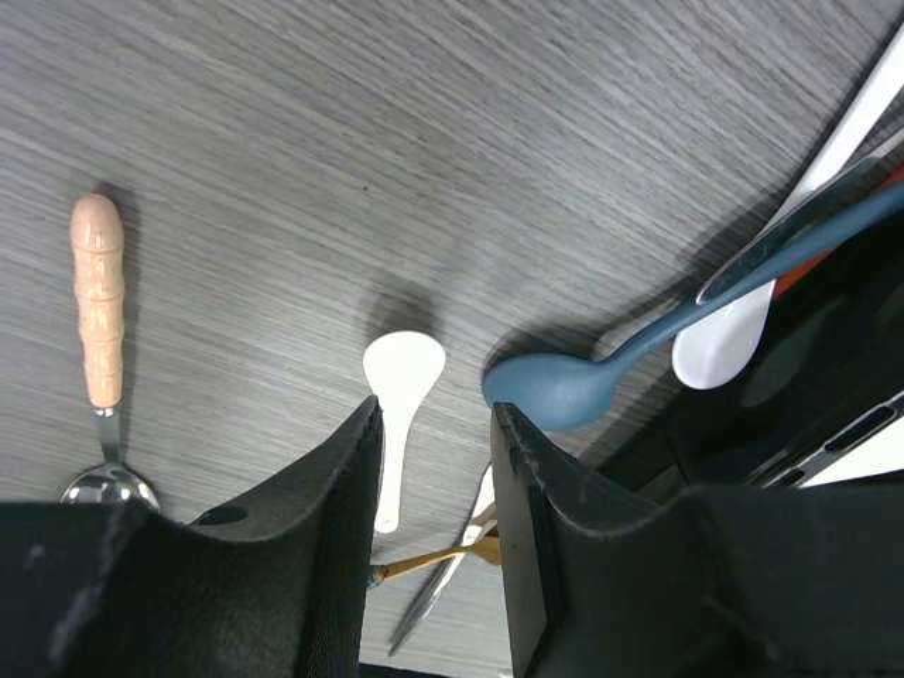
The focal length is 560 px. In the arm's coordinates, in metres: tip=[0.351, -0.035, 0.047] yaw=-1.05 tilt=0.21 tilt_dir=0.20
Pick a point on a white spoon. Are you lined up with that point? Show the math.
White spoon: at (406, 360)
Spot straight below the gripper: (436, 353)
Gap right in the picture ≈ -0.009 m
Gap up in the picture ≈ -0.002 m
Picture right, in the arm's axes = (cos(yaw), sin(yaw)) = (cos(-1.05), sin(-1.05)) = (0.498, -0.867)
Picture up, in the arm's axes = (-sin(yaw), cos(yaw)) = (0.867, 0.498)
Move = gap right × picture right + gap up × picture up = -0.009 × (0.498, -0.867) + (-0.002) × (0.867, 0.498) = (-0.006, 0.007) m
Goal = tip + move = (0.351, -0.035) + (-0.006, 0.007) = (0.345, -0.028) m
Length of the move = √((-0.006)² + 0.007²) = 0.009 m
Lined up (within 0.02 m)? 0.009 < 0.02, so yes
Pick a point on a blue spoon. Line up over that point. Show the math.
Blue spoon: at (562, 391)
Spot straight below the gripper: (436, 353)
Gap right in the picture ≈ 0.041 m
Gap up in the picture ≈ -0.015 m
Picture right, in the arm's axes = (cos(yaw), sin(yaw)) = (cos(-1.05), sin(-1.05)) = (0.498, -0.867)
Picture up, in the arm's axes = (-sin(yaw), cos(yaw)) = (0.867, 0.498)
Move = gap right × picture right + gap up × picture up = 0.041 × (0.498, -0.867) + (-0.015) × (0.867, 0.498) = (0.007, -0.043) m
Goal = tip + move = (0.351, -0.035) + (0.007, -0.043) = (0.358, -0.078) m
Length of the move = √(0.007² + (-0.043)²) = 0.044 m
Lined up to begin with (within 0.02 m)? 0.044 ≥ 0.02, so no
